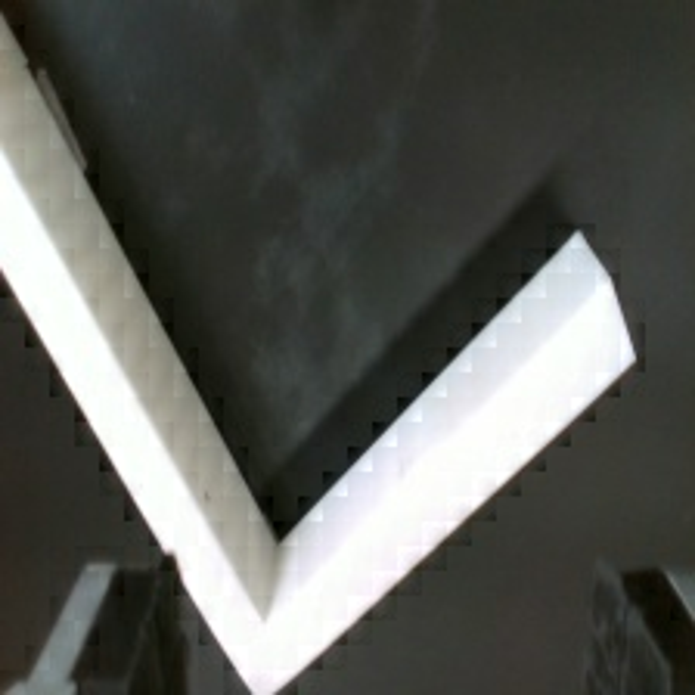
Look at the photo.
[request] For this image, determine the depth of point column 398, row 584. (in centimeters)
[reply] 23.2
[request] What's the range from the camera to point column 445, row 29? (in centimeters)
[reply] 17.4
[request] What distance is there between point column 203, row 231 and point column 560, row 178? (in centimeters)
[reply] 13.8
